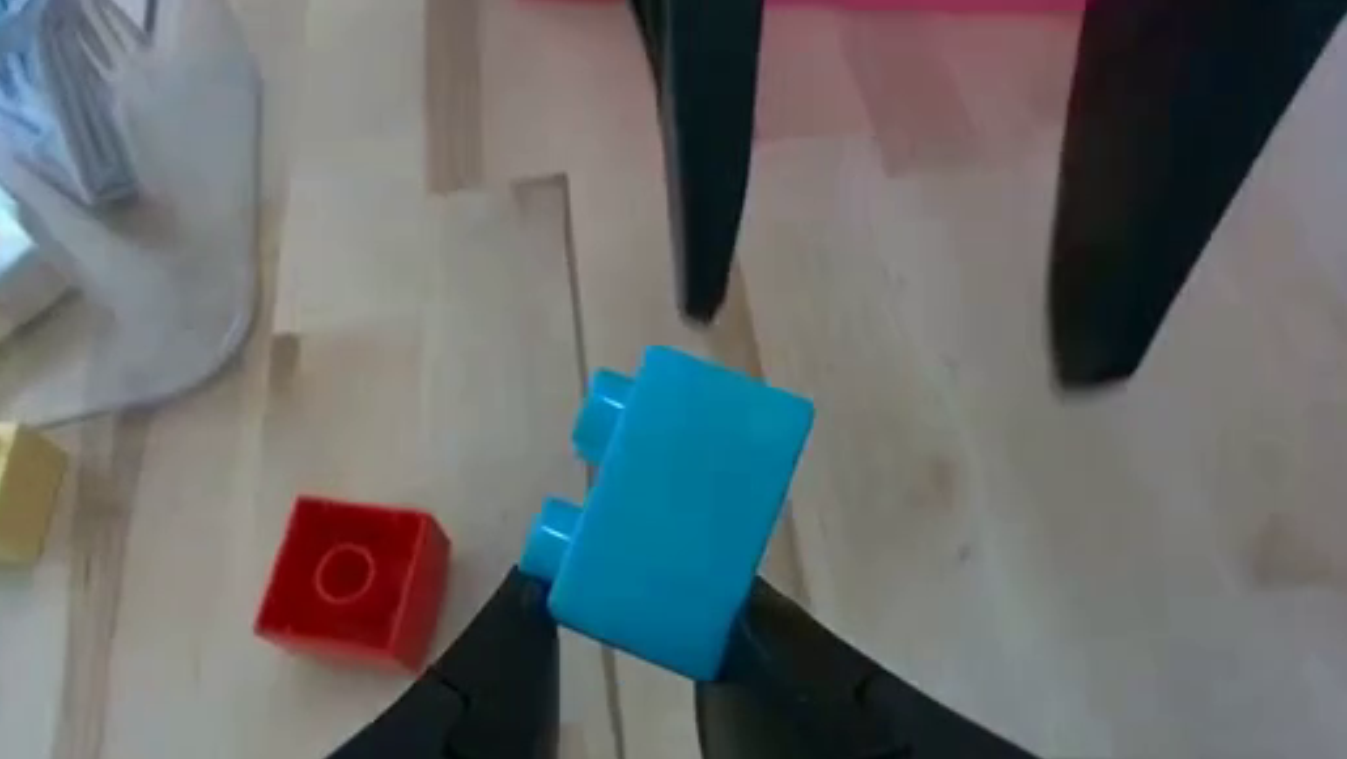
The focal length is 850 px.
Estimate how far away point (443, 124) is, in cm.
26.6
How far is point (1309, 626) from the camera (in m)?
0.166
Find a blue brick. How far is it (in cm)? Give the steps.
Position in the image: (678, 509)
Opposite edges: (606, 643), (718, 363)
Size in the image = √((718 - 606)² + (643 - 363)²) = 302 px
True size ≈ 2.9 cm
Depth = focal length × true size / size in the image = 850 × 2.9 / 302 = 8.2 cm
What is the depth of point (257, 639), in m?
0.196
